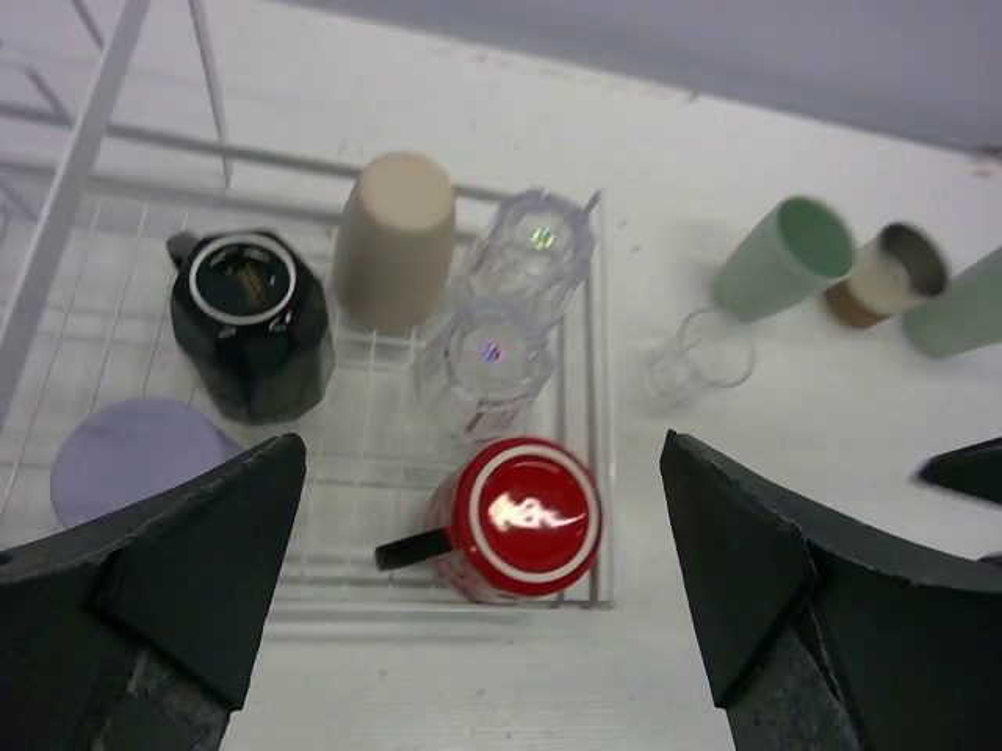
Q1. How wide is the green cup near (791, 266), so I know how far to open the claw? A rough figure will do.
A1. ~7 cm.

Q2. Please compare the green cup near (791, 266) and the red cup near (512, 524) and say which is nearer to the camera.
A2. The red cup.

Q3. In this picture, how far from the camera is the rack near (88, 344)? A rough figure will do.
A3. ~40 cm.

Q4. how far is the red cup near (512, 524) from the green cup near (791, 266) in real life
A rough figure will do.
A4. ~31 cm.

